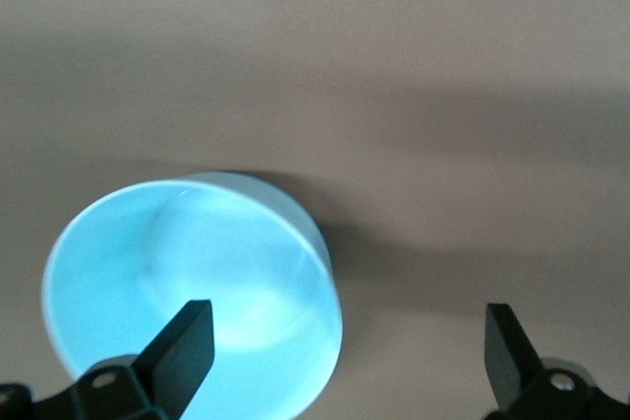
Does the end effector need a leftward or rightward shift to align with the blue bowl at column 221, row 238? Answer: left
How much more forward travel do the fingers need to be level with the blue bowl? Report lengths in metres. Leave out the unit. Answer: 0.057
Relative to the claw's center line in the wrist camera, how far up or down is the blue bowl? Report lengths in metres. Leave out the unit. Positive means down. Answer: -0.009
